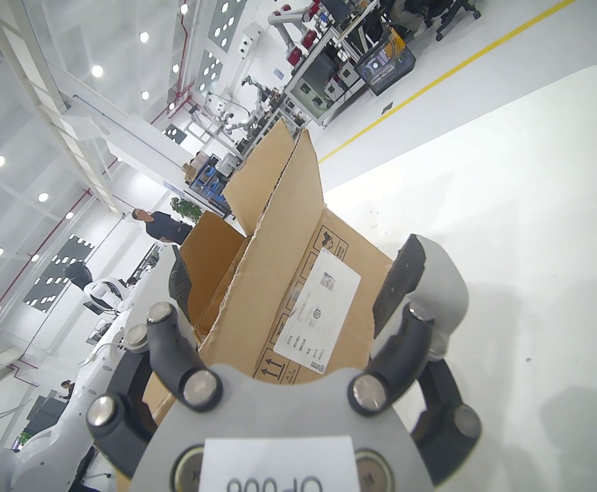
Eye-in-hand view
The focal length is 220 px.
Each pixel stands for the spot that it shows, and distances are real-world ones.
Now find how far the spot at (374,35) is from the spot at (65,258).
8.42 m.
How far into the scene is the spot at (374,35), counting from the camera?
2.41 m.
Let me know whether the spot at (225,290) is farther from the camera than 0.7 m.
Nope.
